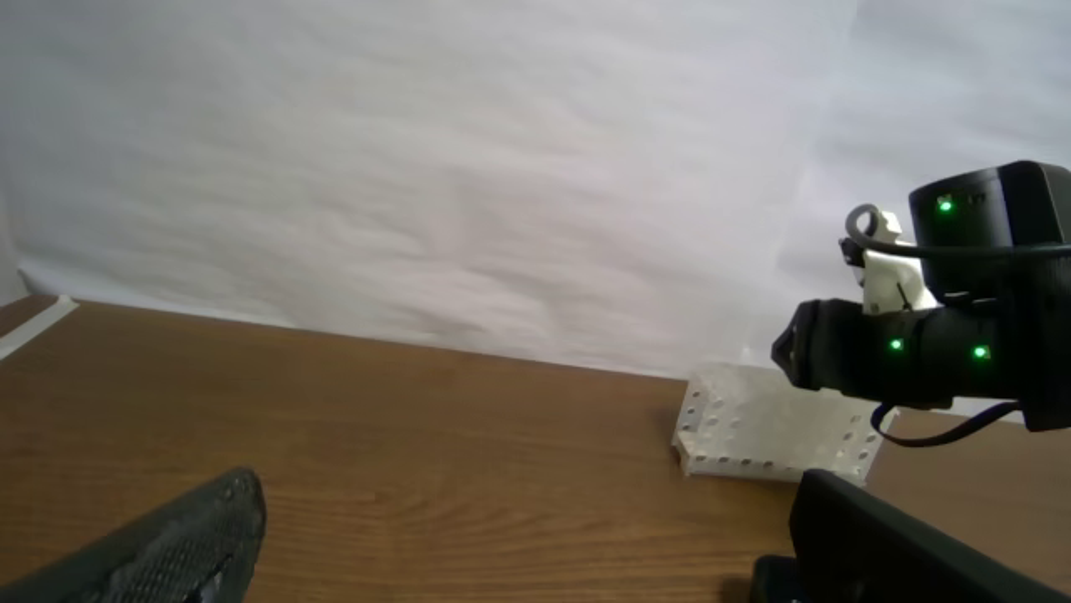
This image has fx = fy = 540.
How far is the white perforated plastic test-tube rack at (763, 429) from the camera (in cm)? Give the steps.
Actual size: about 17.6 cm
Edges: (677, 417), (871, 429)
Size in pixels = sqrt((871 - 677)^2 + (429 - 417)^2) = 194 px
Distance from the camera = focal length * actual size / size in pixels = 540 * 17.6 / 194 = 49.0 cm
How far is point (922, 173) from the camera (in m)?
0.580
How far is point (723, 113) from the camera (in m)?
0.559
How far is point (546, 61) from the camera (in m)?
0.541
